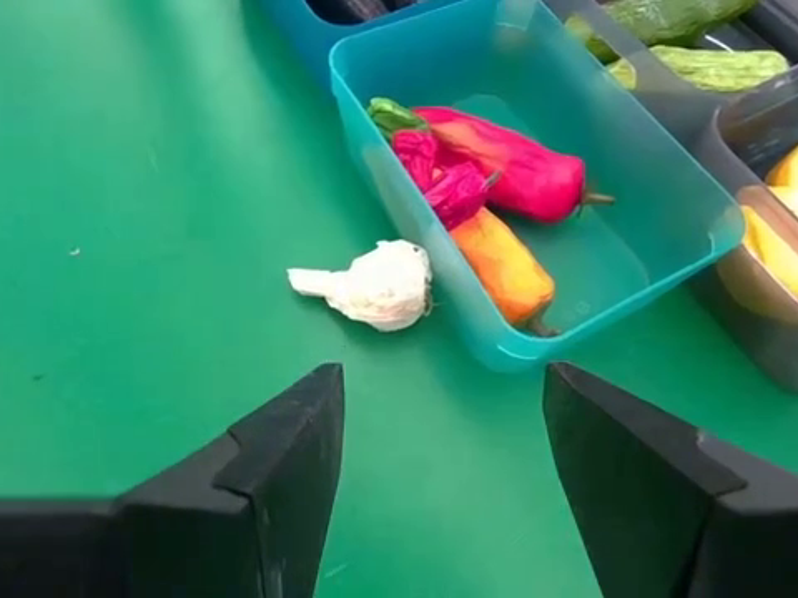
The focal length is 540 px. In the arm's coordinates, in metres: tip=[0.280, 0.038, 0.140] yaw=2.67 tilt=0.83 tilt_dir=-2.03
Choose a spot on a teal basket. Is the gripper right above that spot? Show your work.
Teal basket: at (482, 57)
Going straight down, the gripper lands at: (422, 491)
Error right in the image ≈ 0.040 m
Error up in the image ≈ 0.245 m
Image right, in the arm's axes = (cos(yaw), sin(yaw)) = (cos(2.67), sin(2.67)) = (-0.891, 0.454)
Image up, in the arm's axes = (-sin(yaw), cos(yaw)) = (-0.454, -0.891)
Move = error right · image right + error up · image up = 0.040 · (-0.891, 0.454) + 0.245 · (-0.454, -0.891) = (-0.147, -0.200) m
Goal = tip + move = (0.280, 0.038) + (-0.147, -0.200) = (0.133, -0.162) m
Length of the move = √((-0.147)² + (-0.200)²) = 0.248 m
Lined up (within 0.02 m)? 0.248 ≥ 0.02, so no
